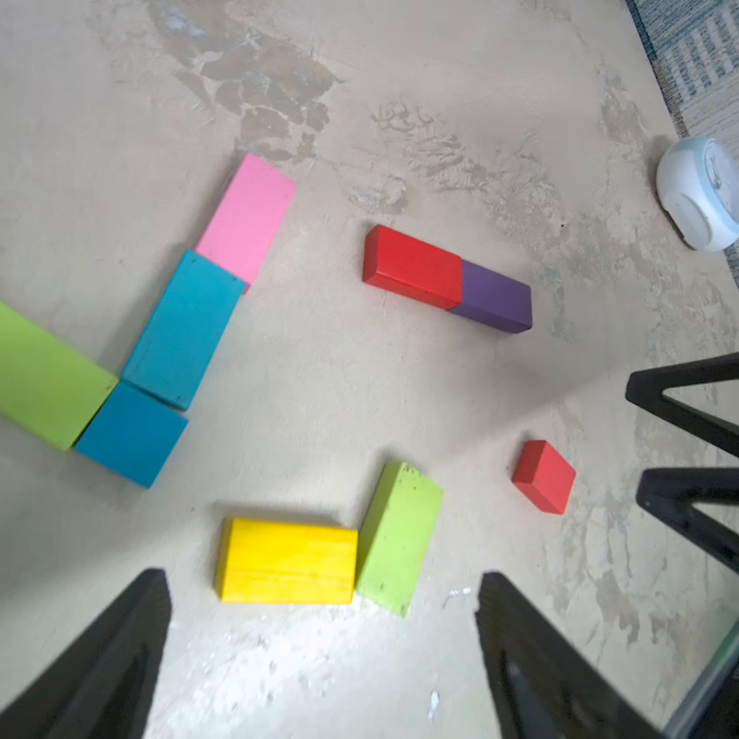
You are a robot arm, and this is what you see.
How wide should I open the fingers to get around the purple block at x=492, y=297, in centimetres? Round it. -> Probably around 3cm.
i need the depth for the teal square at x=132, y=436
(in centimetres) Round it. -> 16cm from the camera.
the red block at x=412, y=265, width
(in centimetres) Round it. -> Somewhere near 3cm.
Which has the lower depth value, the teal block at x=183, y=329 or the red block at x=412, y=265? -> Pretty sure it's the teal block.
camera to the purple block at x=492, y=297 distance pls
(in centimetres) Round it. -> Looks like 26cm.
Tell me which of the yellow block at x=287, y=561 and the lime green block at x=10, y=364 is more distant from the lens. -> My answer is the yellow block.
